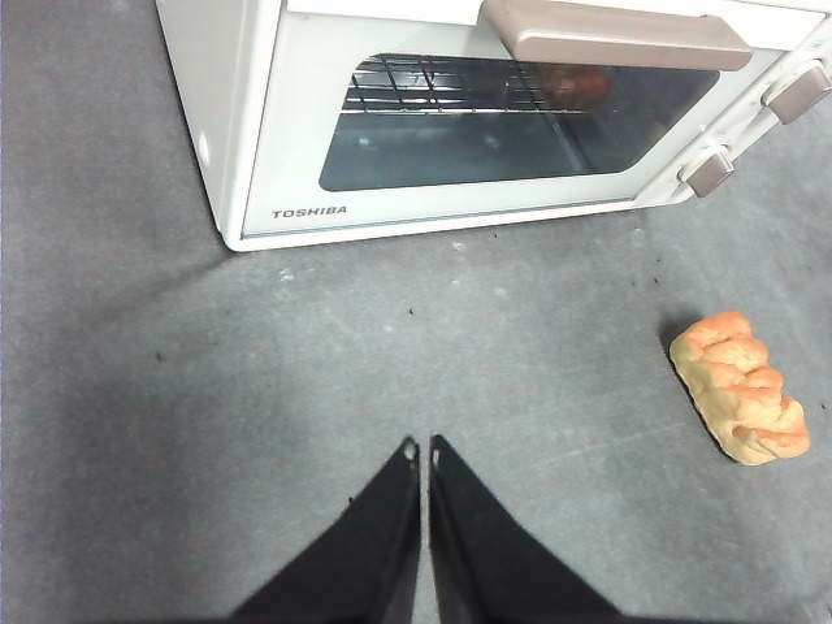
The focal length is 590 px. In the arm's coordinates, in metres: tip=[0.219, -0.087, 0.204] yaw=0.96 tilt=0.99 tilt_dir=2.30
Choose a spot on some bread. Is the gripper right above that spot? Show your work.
Bread: pixel (758, 425)
Where the gripper would land: (301, 581)
Offset right in the image ≈ 0.276 m
Offset up in the image ≈ 0.101 m
Image right, in the arm's axes = (cos(yaw), sin(yaw)) = (cos(0.96), sin(0.96)) = (0.574, 0.819)
Image up, in the arm's axes = (-sin(yaw), cos(yaw)) = (-0.819, 0.574)
Move = offset right · image right + offset up · image up = 0.276 · (0.574, 0.819) + 0.101 · (-0.819, 0.574) = (0.076, 0.284) m
Goal = tip + move = (0.219, -0.087) + (0.076, 0.284) = (0.295, 0.197) m
Distance to move = √(0.076² + 0.284²) = 0.294 m
Lined up (within 0.02 m)? 0.294 ≥ 0.02, so no
